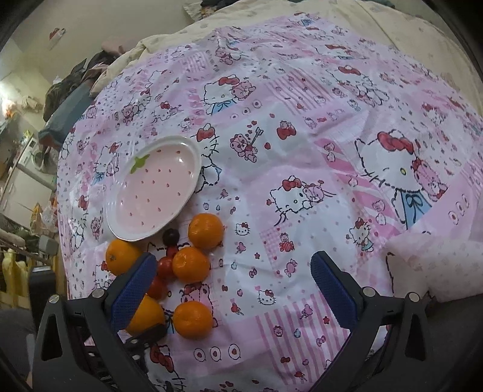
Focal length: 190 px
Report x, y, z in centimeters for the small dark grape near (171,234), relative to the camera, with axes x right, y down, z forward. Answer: (-8.3, 4.5, 23.6)
